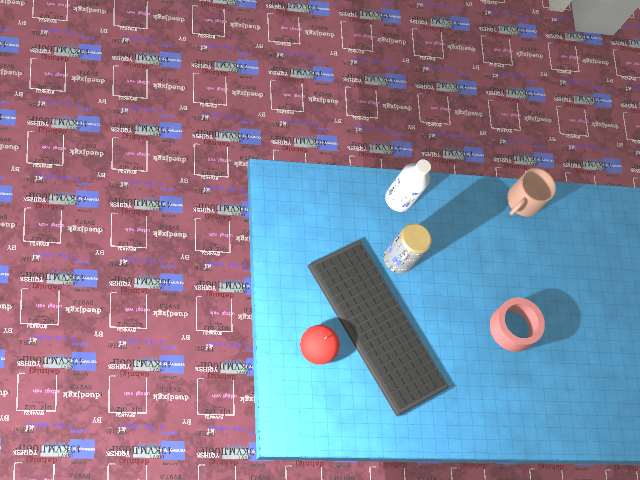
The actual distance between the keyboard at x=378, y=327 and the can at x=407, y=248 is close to 0.6 ft.
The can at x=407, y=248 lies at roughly 8.7 ft from the camera.
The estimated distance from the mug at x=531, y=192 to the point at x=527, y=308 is 1.0 ft.
